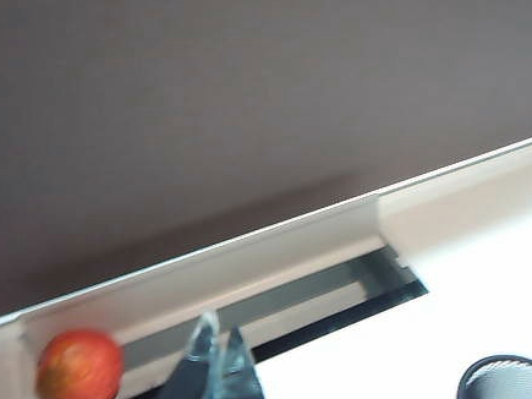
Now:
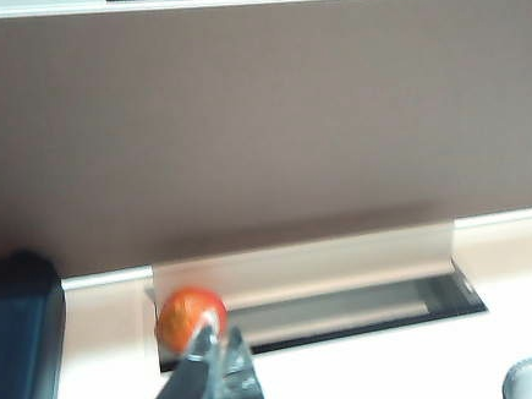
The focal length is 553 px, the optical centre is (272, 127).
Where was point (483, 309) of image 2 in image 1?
[423, 290]
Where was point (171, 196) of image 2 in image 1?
[28, 222]
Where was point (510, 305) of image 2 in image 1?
[451, 280]
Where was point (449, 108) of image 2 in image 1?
[358, 64]
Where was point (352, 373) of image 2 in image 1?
[283, 397]
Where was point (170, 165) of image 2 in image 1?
[16, 186]
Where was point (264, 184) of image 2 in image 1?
[149, 187]
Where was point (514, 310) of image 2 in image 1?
[454, 280]
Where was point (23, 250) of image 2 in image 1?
out of view
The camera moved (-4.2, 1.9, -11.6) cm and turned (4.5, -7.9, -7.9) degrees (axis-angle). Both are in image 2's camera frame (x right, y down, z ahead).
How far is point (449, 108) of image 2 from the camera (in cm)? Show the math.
In image 1: (358, 64)
Lens distortion: small
Without the rotation = (358, 64) rotated by (-4.5, 7.9, 7.9) degrees = (443, 124)
Shift in y = 124 - 108 = 16 px
Pixels from centre = 124 - 127 = -3 px
Depth = (focal length × move down - pixels from centre × move ahead) / shift = (553 × 1.9 - (-3) × (-11.6)) / 16 = (1050.7 - 34.8) / 16 = 1015.9 / 16 = 63.5 cm
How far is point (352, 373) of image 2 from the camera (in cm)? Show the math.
In image 1: (283, 397)
Lens distortion: small
Without the rotation = (283, 397) rotated by (-4.5, 7.9, 7.9) degrees = (319, 460)
Shift in y = 460 - 373 = 87 px
Pixels from centre = 460 - 127 = 333 px
Depth = (focal length × move down - pixels from centre × move ahead) / shift = (553 × 1.9 - 333 × (-11.6)) / 87 = (1050.7 - (-3862.8)) / 87 = 4913.5 / 87 = 56.5 cm
